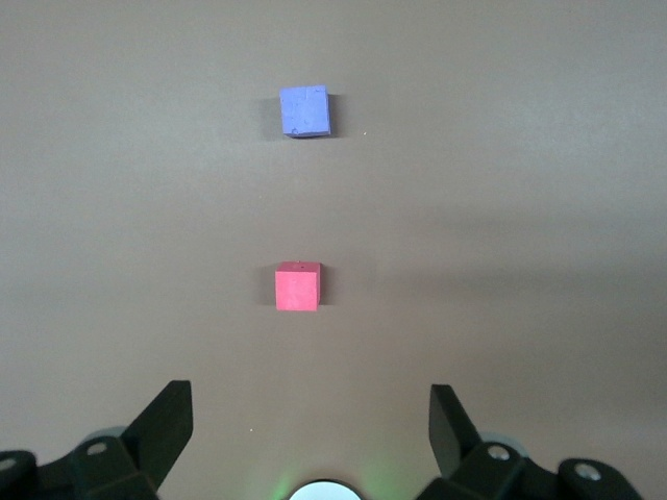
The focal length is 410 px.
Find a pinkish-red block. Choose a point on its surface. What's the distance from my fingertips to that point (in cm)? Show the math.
Where the fingertips would meet: at (311, 407), depth ≈ 16.4 cm
Pinkish-red block: at (296, 286), depth ≈ 58.4 cm
Ahead = object depth - fingertip depth = 58.4 - 16.4 = 42.0 cm
Right of the fingertips ≈ -4.8 cm
Down from the fingertips ≈ -1.5 cm
Distance = sqrt(ahead^2 + right^2 + down^2) = sqrt(42.0^2 + (-4.8)^2 + (-1.5)^2) = 42.3 cm
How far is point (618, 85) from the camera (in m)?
0.564
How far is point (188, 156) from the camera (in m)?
0.608
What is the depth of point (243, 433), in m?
0.706
